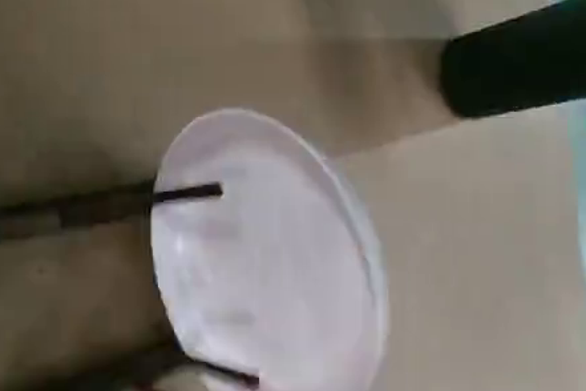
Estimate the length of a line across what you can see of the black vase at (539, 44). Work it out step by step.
Actual size ≈ 8.8 cm
Edges: (533, 12), (552, 102)
Apparent size = √((552 - 533)² + (102 - 12)²) = 92 px
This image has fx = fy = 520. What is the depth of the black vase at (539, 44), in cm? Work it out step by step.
Distance = focal length · actual size / apparent size = 520 · 8.8 / 92 = 49.7 cm
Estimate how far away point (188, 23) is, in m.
0.367
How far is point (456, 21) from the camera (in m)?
0.592
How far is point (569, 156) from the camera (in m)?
0.804
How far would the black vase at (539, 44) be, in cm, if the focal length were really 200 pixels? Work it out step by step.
Distance = focal length · actual size / apparent size = 200 · 8.8 / 92 = 19.1 cm
